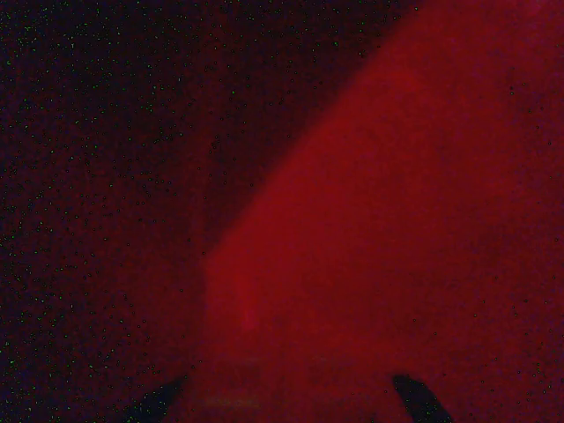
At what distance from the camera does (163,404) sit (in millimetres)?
57
